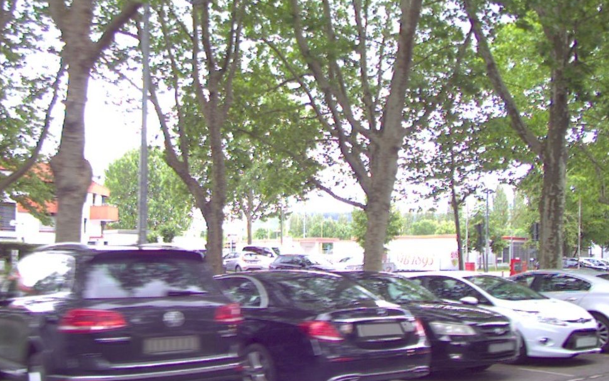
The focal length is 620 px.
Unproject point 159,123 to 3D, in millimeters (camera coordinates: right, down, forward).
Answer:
(-5098, -2271, 21434)

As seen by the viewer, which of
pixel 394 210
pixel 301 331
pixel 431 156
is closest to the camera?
pixel 301 331

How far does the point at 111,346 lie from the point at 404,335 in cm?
325

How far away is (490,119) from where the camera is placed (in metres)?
25.8

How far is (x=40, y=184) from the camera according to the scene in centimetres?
3260

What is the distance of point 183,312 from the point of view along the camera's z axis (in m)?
5.20

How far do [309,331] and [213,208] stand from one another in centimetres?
1398

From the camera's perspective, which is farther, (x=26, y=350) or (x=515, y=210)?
(x=515, y=210)

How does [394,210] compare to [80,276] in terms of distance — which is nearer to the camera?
[80,276]

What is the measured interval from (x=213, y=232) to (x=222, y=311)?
566 inches

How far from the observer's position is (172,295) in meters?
5.21

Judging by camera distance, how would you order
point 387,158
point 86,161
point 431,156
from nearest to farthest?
1. point 86,161
2. point 387,158
3. point 431,156

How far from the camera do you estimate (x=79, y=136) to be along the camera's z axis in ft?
32.1

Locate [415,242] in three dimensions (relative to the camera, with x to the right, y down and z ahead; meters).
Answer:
(11.92, 5.59, 70.25)

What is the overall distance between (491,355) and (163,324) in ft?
16.1

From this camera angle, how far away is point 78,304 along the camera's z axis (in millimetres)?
4661

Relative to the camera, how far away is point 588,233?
7258cm

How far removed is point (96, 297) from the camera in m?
4.86

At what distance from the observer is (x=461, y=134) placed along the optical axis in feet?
99.2

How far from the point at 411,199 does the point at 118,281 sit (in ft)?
86.7

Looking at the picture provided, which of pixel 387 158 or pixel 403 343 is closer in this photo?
pixel 403 343

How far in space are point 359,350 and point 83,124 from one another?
20.3 feet

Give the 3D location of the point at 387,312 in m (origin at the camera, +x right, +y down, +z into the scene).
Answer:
(0.86, 1.24, 6.65)
